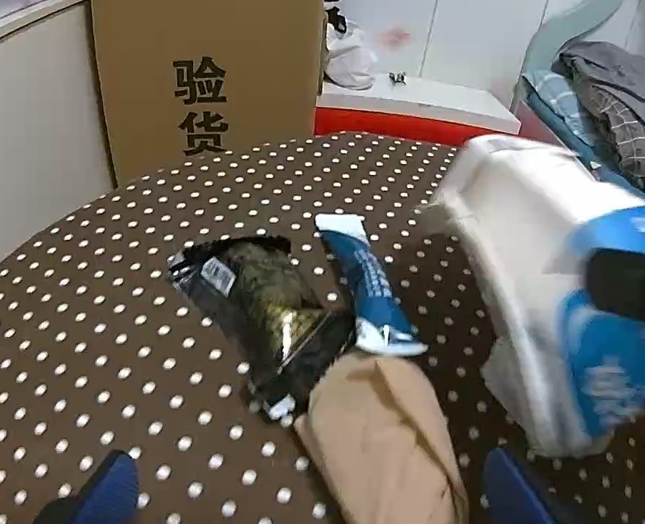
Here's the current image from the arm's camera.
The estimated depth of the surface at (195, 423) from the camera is 13.2 centimetres.
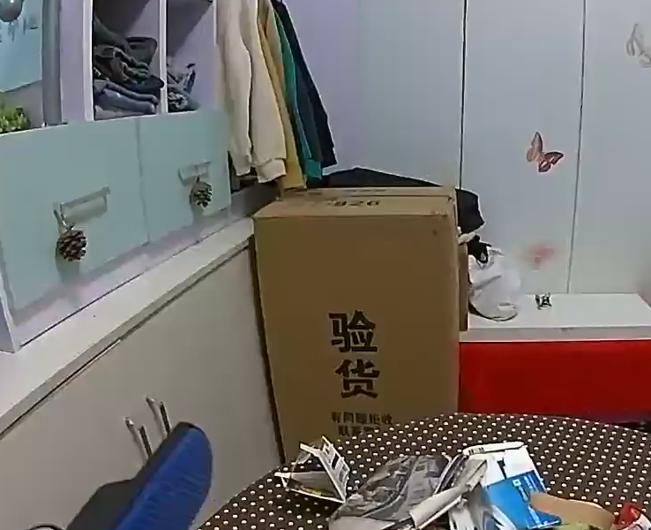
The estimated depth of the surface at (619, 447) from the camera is 48.6 centimetres.
